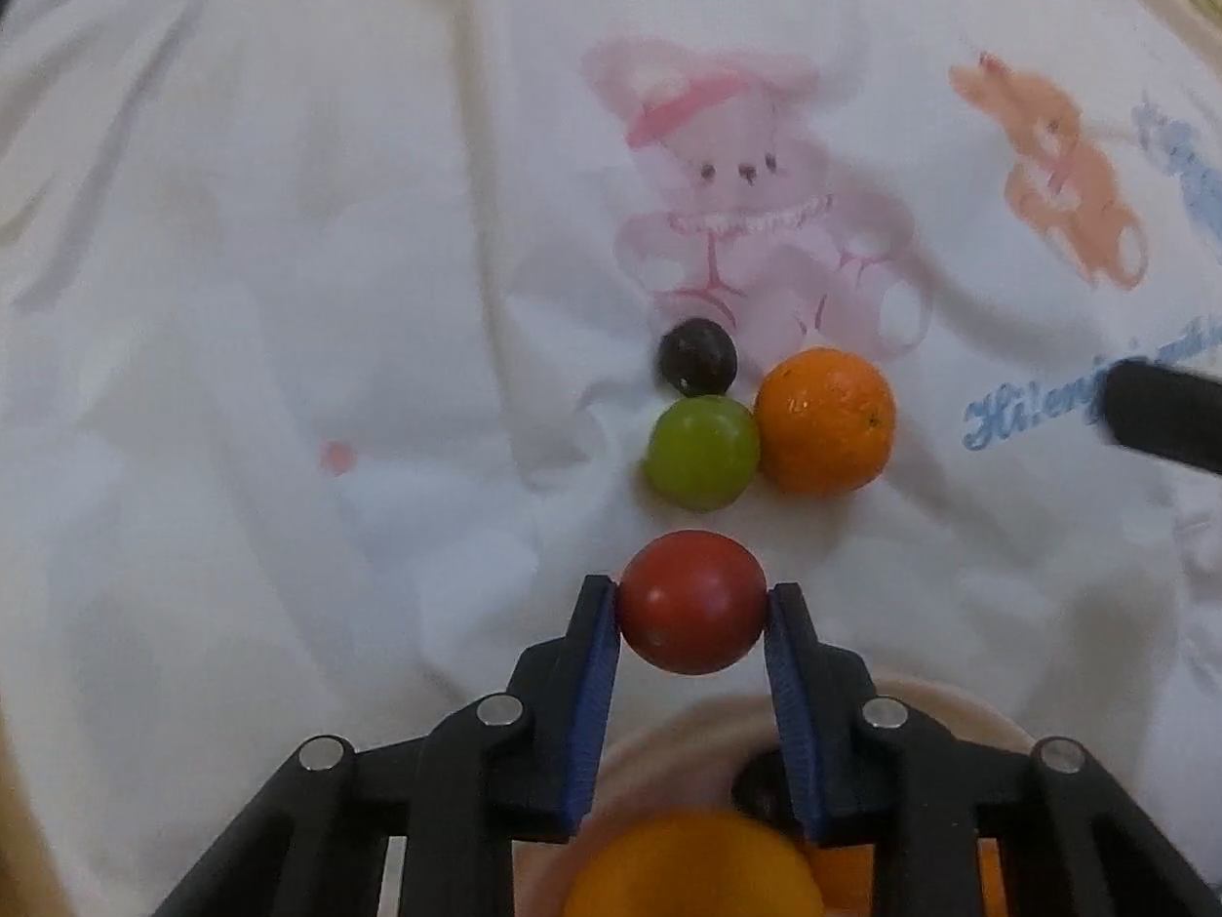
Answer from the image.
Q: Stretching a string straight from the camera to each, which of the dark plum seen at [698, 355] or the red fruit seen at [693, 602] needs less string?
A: the red fruit
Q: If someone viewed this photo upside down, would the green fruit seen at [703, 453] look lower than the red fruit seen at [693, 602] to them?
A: yes
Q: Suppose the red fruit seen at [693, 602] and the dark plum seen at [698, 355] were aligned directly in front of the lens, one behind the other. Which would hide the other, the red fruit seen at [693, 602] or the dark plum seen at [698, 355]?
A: the red fruit
